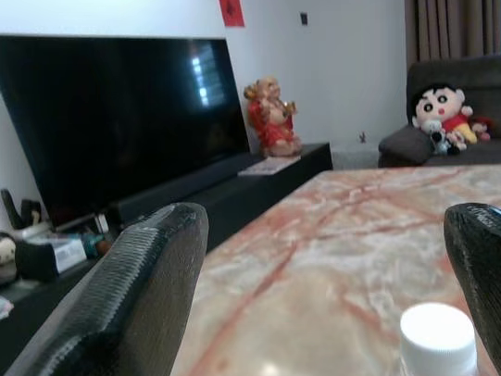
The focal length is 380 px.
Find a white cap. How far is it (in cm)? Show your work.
Position in the image: (439, 351)
Endpoints: (401, 342), (475, 342)
Apparent size = 475 − 401 = 74 px
True size ≈ 2.8 cm
Distance from the camera = focal length × true size / apparent size = 380 × 2.8 / 74 = 14.4 cm
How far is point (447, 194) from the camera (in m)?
0.65
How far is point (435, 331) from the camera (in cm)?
15.2
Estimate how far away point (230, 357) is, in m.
0.35
